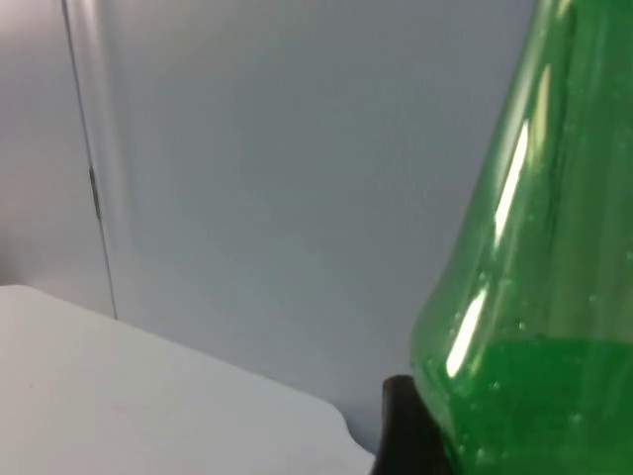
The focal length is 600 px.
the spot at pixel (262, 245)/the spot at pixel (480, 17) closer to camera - The spot at pixel (480, 17).
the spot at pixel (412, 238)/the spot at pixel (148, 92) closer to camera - The spot at pixel (412, 238).
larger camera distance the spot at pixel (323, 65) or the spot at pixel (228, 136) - The spot at pixel (228, 136).
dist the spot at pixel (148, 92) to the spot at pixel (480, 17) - 26 centimeters.
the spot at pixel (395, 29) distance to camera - 30 centimeters.
